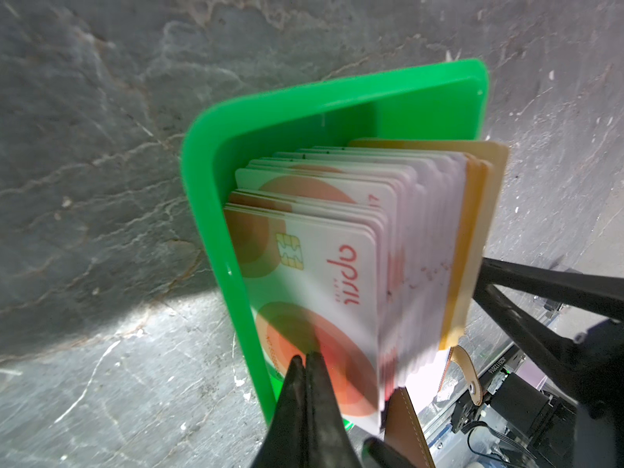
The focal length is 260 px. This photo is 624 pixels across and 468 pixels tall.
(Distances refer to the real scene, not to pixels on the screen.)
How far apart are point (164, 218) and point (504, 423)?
0.547 m

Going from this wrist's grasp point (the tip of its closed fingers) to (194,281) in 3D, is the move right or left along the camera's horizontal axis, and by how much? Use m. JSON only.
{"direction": "left", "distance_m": 0.042}

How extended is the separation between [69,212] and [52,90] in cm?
2.9

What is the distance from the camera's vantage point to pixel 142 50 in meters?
0.066

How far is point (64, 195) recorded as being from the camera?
6.9cm

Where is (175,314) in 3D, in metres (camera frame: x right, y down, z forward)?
(-0.052, 0.028, 0.099)

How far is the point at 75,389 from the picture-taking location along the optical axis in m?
0.090

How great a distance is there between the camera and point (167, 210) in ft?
0.275

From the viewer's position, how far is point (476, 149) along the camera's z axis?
8.9 cm

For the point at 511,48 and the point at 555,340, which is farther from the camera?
the point at 511,48

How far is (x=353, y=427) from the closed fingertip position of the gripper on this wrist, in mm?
173

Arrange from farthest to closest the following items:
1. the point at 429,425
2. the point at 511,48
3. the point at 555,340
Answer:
the point at 429,425
the point at 511,48
the point at 555,340

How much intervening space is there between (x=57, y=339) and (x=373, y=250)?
0.099m

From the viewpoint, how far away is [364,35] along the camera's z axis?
3.84 inches

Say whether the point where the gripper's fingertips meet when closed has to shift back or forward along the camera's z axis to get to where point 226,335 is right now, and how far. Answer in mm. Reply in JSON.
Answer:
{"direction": "forward", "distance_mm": 20}

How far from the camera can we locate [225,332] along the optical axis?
0.379 feet

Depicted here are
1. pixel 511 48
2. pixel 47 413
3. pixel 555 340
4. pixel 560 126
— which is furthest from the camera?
pixel 560 126

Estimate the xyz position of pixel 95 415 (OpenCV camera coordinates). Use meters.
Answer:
(-0.080, 0.063, 0.098)

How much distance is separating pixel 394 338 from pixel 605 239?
678 millimetres

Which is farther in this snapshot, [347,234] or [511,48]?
[511,48]

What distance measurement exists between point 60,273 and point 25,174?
27 millimetres

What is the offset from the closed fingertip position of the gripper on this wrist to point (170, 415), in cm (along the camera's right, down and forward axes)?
(-5.9, 2.7, 2.0)

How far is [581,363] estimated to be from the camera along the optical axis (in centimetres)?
11.9

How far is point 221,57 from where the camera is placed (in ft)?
0.248

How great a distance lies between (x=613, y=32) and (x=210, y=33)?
0.342 meters

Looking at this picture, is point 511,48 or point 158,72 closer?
point 158,72

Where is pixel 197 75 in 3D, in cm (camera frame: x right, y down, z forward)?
(-3.4, -4.4, 7.4)
